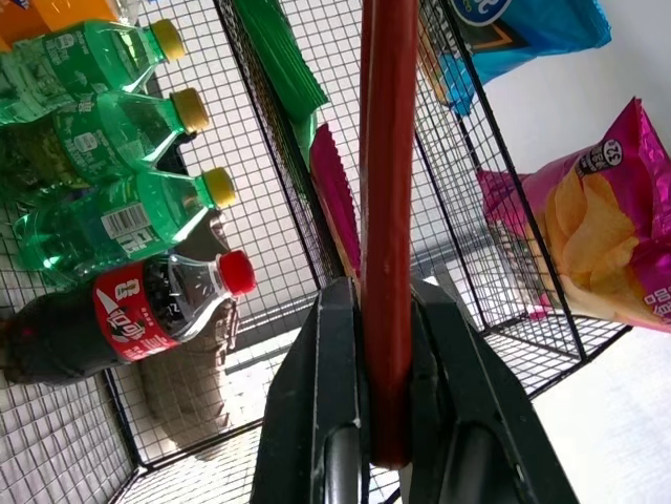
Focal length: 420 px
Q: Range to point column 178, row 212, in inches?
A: 11.7 in.
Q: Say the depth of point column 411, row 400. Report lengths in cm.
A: 6.4 cm.
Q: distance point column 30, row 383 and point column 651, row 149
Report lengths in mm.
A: 364 mm.
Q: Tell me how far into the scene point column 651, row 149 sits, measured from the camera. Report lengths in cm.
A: 21.1 cm.
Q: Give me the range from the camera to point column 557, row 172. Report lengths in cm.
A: 25.8 cm.
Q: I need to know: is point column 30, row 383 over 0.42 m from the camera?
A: No.
